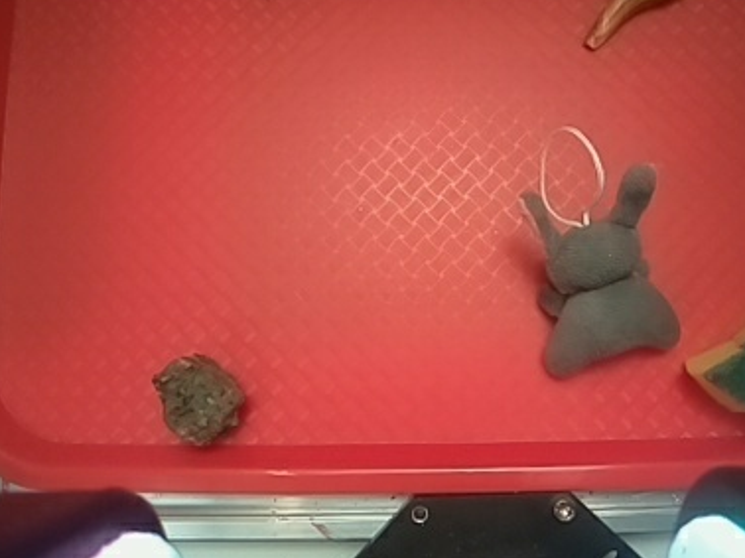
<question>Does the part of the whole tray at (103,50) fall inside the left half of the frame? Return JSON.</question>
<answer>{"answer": "yes"}</answer>
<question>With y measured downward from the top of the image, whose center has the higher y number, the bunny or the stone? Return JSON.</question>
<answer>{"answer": "the stone"}</answer>
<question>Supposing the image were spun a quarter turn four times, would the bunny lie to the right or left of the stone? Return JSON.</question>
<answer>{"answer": "right"}</answer>
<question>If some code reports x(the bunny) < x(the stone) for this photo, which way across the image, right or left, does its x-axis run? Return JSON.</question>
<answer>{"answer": "left"}</answer>
